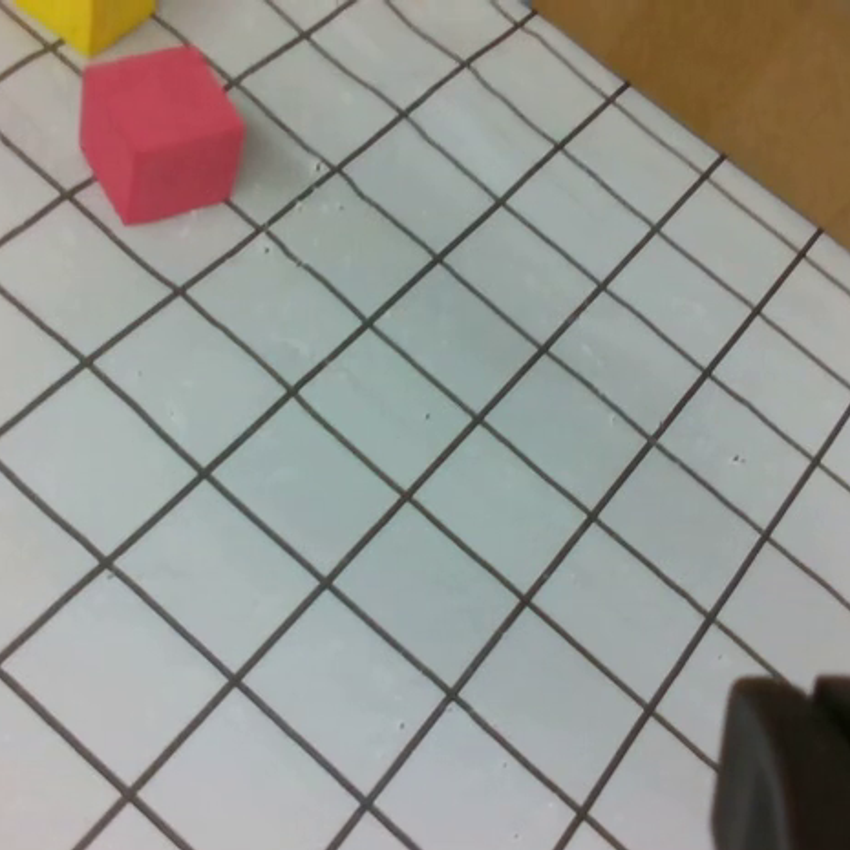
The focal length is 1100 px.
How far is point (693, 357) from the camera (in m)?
0.387
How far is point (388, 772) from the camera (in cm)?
29.5
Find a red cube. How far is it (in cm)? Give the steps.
Pixel: (161, 128)
Endpoints: (145, 56), (178, 213)
Size in the image = √((178 − 145)² + (213 − 56)²) = 160 px
True size ≈ 4.9 cm
Depth = focal length × true size ÷ size in the image = 1100 × 4.9 ÷ 160 = 33.7 cm
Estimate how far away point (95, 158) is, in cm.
34.5
